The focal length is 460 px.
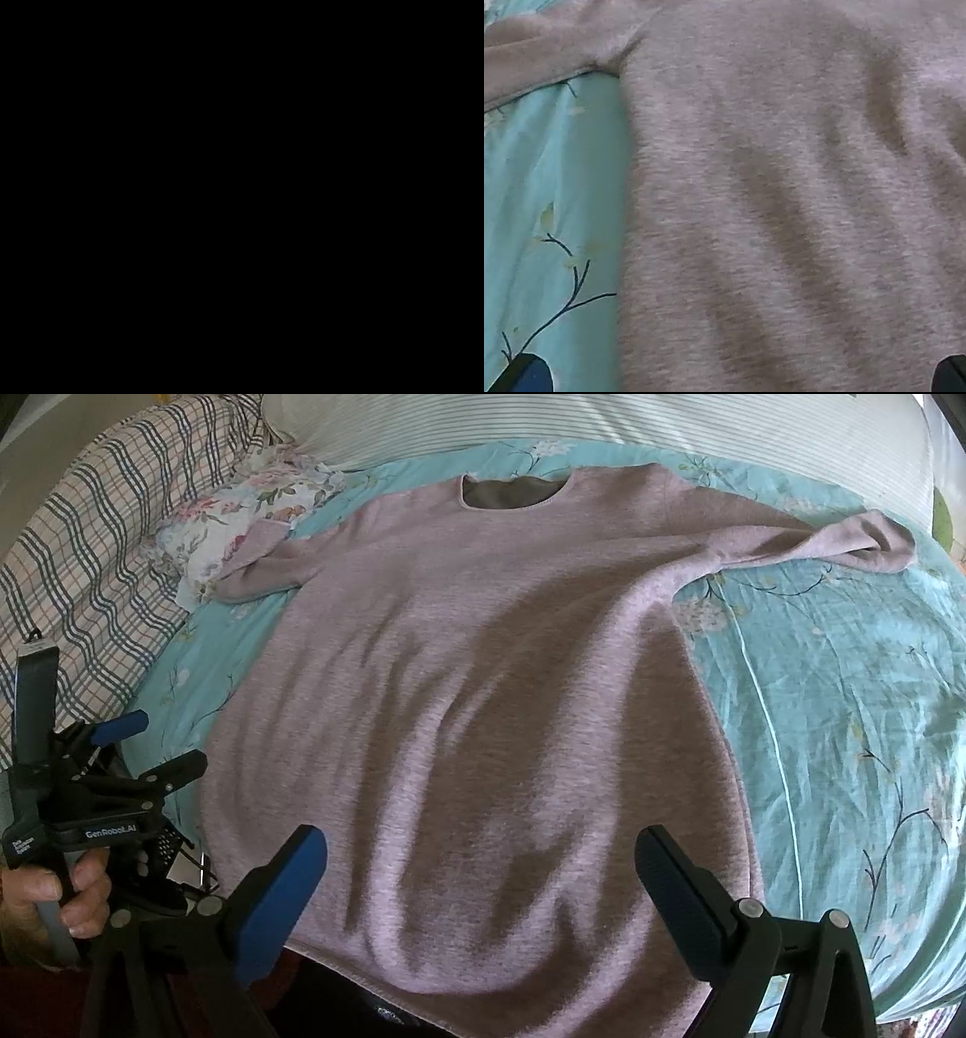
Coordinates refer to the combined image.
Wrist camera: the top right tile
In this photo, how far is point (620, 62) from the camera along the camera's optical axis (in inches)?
13.51

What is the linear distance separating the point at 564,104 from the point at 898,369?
0.973ft

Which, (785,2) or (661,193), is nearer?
(661,193)

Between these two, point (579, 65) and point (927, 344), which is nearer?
point (927, 344)

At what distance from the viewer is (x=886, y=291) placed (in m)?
0.19

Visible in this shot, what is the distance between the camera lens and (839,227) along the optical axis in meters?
0.21

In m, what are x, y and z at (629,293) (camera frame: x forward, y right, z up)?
(0.210, -0.045, -0.045)

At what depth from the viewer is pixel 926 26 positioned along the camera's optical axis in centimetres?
29.1

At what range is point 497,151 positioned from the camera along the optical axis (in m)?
0.32

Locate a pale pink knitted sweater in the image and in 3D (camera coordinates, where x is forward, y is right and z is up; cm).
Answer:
[899,172], at (22.8, 9.1, 1.3)

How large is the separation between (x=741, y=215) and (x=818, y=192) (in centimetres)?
4.1

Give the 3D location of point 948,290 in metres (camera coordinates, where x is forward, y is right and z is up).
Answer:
(0.183, 0.098, -0.041)

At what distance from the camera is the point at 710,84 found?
0.30 metres

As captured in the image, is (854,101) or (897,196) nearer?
(897,196)

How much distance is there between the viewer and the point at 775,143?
255 mm

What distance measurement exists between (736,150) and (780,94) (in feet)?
0.17

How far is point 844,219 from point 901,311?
0.06 meters

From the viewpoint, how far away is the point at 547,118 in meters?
0.33
